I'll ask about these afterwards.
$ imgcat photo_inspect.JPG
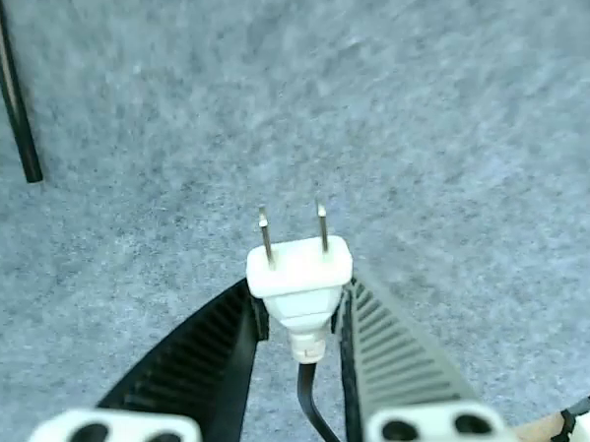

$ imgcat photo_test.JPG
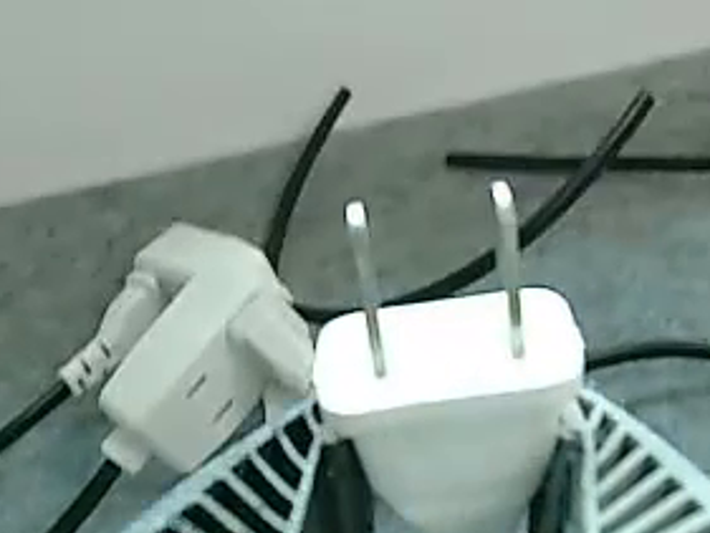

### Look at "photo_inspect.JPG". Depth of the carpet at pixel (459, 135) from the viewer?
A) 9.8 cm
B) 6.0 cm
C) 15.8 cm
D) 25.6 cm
C)

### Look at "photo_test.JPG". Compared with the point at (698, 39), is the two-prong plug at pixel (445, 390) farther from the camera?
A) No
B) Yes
A)

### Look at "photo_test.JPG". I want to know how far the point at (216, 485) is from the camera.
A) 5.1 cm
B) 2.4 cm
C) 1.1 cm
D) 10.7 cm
D)

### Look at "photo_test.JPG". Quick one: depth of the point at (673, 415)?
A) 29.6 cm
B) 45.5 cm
A)

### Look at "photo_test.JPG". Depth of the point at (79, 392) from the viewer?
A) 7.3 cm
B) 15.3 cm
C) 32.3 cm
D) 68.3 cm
C)

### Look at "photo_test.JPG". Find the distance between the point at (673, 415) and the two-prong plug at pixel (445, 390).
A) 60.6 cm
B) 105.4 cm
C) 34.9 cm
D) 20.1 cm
D)

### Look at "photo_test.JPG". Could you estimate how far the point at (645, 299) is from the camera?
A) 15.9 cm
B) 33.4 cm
B)

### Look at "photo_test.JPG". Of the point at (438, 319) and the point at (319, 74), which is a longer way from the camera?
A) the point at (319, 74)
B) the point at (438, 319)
A)

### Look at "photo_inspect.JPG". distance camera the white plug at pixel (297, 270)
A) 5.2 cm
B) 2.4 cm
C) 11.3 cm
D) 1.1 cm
C)

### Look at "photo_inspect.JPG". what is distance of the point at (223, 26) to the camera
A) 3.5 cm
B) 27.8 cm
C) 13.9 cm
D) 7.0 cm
C)

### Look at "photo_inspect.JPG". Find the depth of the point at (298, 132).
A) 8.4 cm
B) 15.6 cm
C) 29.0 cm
B)

